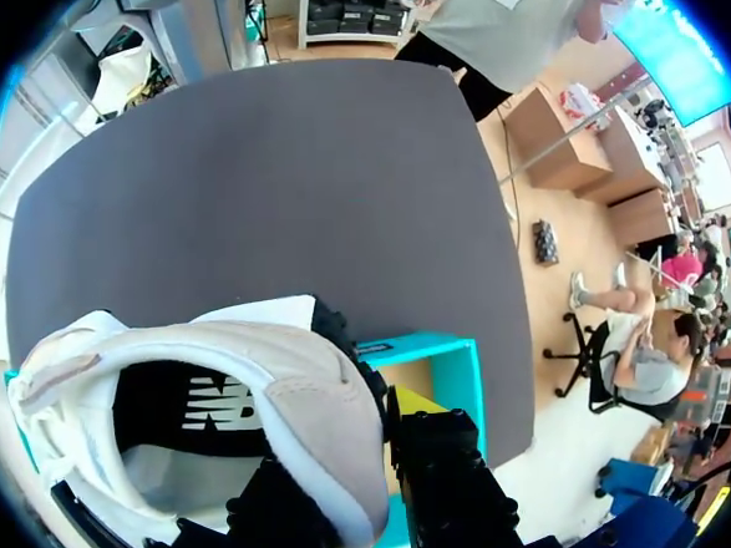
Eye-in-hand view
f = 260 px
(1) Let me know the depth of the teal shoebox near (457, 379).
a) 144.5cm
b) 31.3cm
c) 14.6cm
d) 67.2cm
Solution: b
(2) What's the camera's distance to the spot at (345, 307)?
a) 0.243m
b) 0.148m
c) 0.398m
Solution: c
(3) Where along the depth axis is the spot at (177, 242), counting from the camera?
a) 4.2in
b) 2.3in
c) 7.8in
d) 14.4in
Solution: d
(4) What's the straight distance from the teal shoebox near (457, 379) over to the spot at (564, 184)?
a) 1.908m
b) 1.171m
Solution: a
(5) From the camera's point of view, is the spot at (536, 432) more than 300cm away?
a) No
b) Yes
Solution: a
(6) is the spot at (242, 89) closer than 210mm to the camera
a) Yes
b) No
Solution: b
